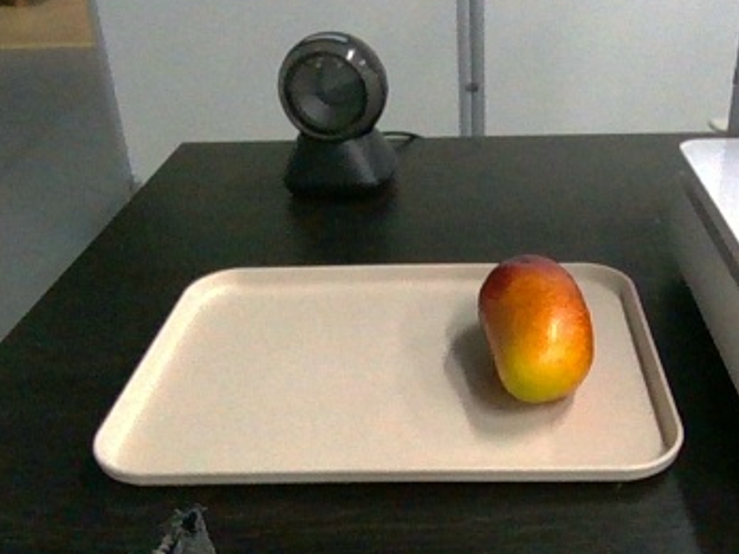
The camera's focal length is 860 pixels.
the beige tray near (328, 387) depth (from camera): 0.500 m
farther of the dark red mango near (538, 330) and the round black barcode scanner near (334, 111): The round black barcode scanner
the spot at pixel (442, 387) range from camera: 0.488 m
